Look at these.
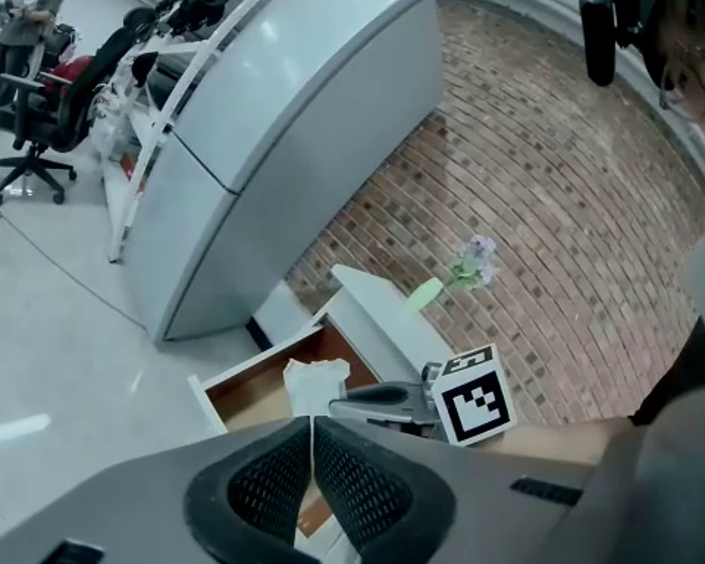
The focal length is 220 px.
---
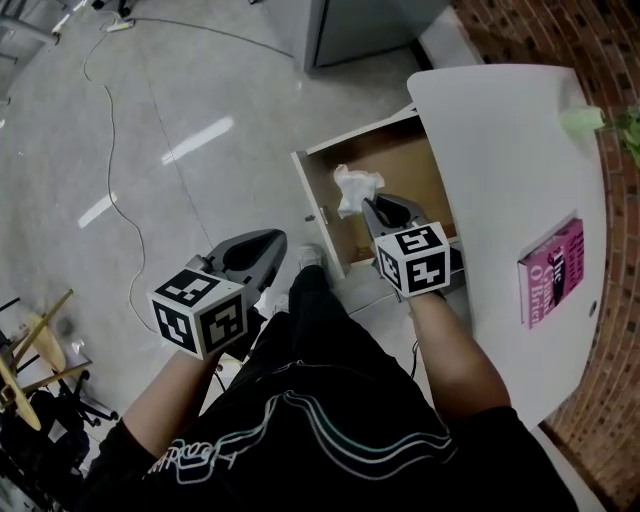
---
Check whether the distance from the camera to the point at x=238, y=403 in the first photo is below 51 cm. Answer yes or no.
yes

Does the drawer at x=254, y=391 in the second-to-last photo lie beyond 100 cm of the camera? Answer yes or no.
no

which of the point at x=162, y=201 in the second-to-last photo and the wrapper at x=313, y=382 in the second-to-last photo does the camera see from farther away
point at x=162, y=201 in the second-to-last photo

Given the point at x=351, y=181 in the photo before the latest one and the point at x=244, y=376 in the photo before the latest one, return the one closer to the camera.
point at x=244, y=376 in the photo before the latest one

